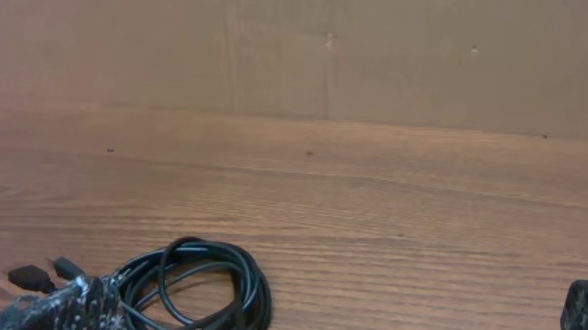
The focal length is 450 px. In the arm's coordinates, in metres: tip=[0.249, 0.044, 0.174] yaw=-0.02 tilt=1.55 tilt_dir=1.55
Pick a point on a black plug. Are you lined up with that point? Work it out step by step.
Black plug: at (34, 281)
Going straight down, the gripper lands: below the image
Error right in the image ≈ -0.248 m
Error up in the image ≈ 0.196 m
Image right, in the arm's axes = (cos(yaw), sin(yaw)) = (cos(-0.02), sin(-0.02)) = (1.000, -0.020)
Image up, in the arm's axes = (-sin(yaw), cos(yaw)) = (0.020, 1.000)
Move = error right · image right + error up · image up = -0.248 · (1.000, -0.020) + 0.196 · (0.020, 1.000) = (-0.244, 0.201) m
New position = tip + move = (0.249, 0.044) + (-0.244, 0.201) = (0.005, 0.245) m
Distance to move = √((-0.244)² + 0.201²) = 0.316 m
Lined up (within 0.02 m)? 0.316 ≥ 0.02, so no
